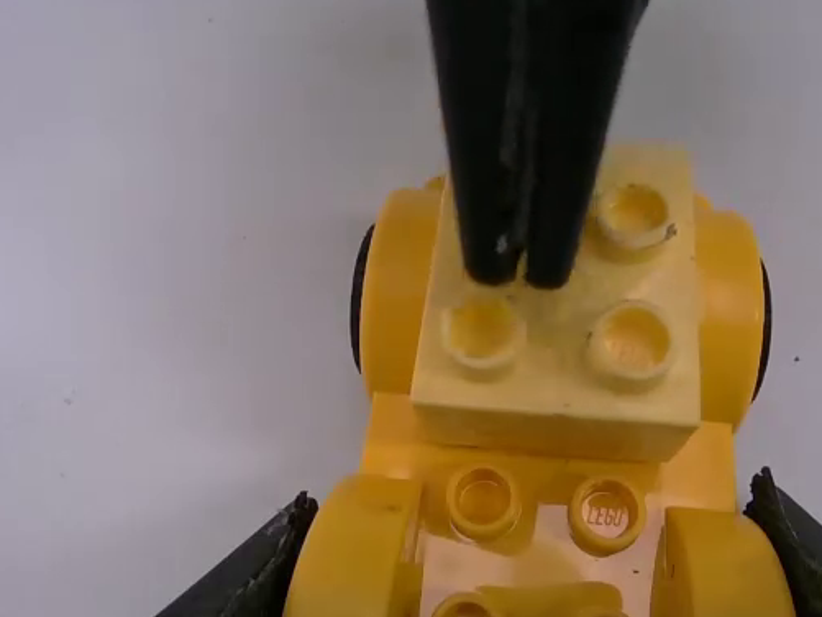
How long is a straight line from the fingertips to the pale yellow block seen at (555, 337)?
3.7 cm

